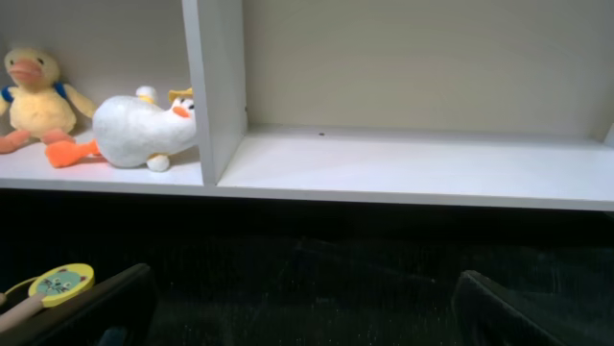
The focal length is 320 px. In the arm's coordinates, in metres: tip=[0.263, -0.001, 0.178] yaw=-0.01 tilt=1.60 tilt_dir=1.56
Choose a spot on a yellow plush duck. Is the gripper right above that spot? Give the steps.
Yellow plush duck: pixel (43, 118)
Spot straight below the gripper: below the picture
Gap right in the picture ≈ -0.325 m
Gap up in the picture ≈ 0.289 m
Picture right, in the arm's axes = (cos(yaw), sin(yaw)) = (cos(-0.01), sin(-0.01)) = (1.000, -0.010)
Picture up, in the arm's axes = (-sin(yaw), cos(yaw)) = (0.010, 1.000)
Move = gap right * picture right + gap up * picture up = -0.325 * (1.000, -0.010) + 0.289 * (0.010, 1.000) = (-0.322, 0.292) m
New position = tip + move = (0.263, -0.001) + (-0.322, 0.292) = (-0.059, 0.291) m
Distance to move = sqrt((-0.322)^2 + 0.292^2) = 0.435 m
Lined up (within 0.02 m)? 0.435 >= 0.02, so no
